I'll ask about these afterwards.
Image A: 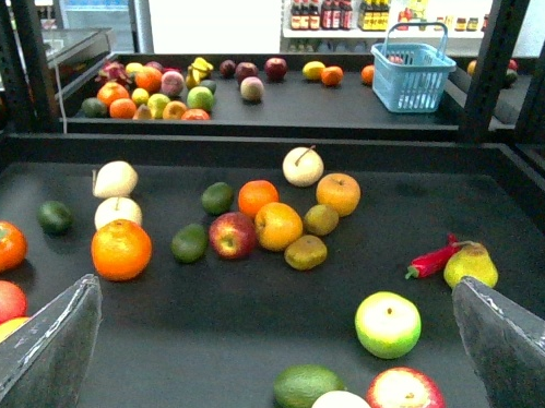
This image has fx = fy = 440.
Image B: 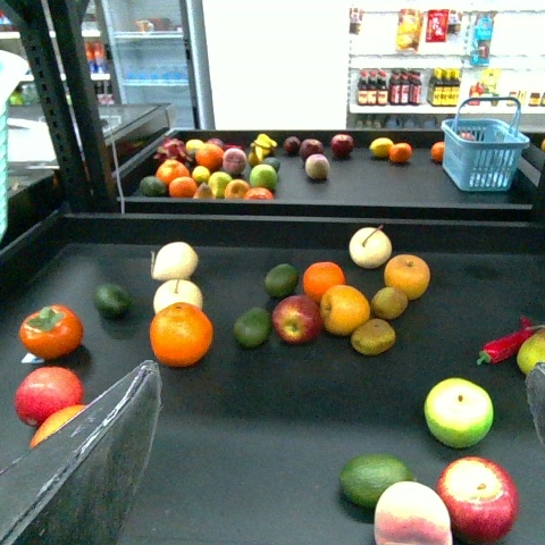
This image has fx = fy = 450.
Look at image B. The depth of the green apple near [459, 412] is 56.1cm.
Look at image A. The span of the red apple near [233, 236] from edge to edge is 7.8cm.
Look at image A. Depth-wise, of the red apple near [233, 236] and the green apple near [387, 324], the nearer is the green apple.
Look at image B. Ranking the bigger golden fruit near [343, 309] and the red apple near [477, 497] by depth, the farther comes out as the bigger golden fruit.
